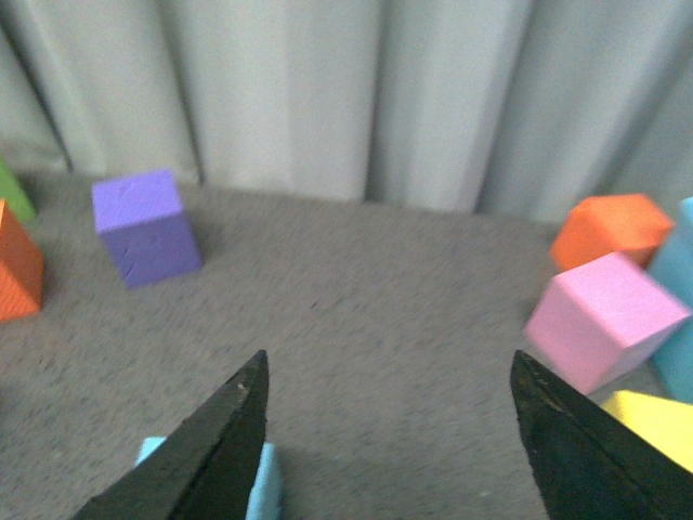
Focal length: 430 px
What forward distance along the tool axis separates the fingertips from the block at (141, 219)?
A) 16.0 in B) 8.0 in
B

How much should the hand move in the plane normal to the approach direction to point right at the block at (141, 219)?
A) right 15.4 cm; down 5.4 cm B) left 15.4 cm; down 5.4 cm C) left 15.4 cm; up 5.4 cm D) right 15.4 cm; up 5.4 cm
B

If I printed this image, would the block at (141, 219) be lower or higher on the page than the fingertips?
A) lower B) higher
B

